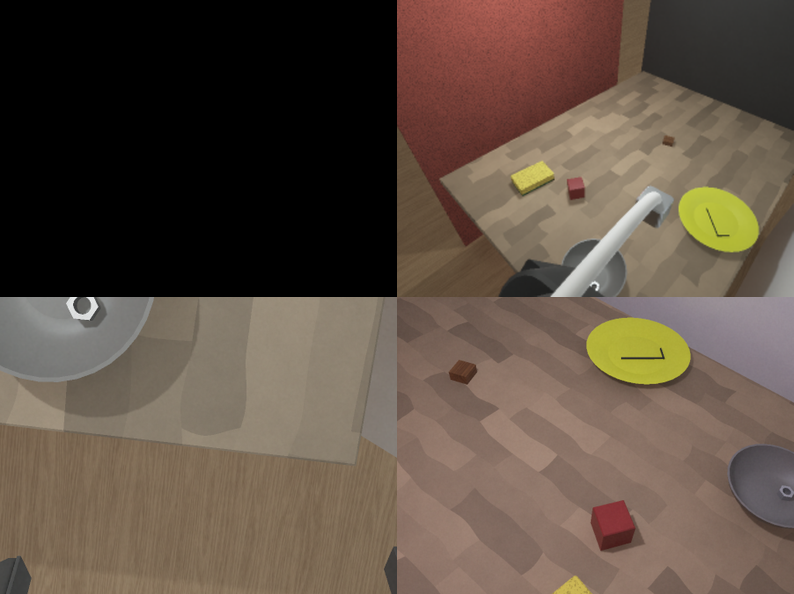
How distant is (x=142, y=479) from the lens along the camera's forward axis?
1.01 m

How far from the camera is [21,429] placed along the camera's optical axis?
998 millimetres

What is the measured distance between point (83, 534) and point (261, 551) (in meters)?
0.36

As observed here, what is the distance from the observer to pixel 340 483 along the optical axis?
39.61 inches

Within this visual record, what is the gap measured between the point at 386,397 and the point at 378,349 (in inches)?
2.94

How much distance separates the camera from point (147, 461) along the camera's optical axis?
1006 millimetres

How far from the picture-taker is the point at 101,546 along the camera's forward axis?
104.4 centimetres

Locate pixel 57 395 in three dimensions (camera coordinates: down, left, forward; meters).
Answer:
(-0.038, 0.104, 0.379)

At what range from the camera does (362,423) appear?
378 millimetres

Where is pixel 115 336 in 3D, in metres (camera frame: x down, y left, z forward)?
(-0.075, 0.057, 0.349)

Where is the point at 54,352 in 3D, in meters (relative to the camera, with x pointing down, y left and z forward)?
(-0.065, 0.101, 0.357)

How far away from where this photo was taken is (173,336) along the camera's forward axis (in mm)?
368

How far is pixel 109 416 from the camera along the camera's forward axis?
0.38 meters

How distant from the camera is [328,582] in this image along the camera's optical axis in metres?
1.05
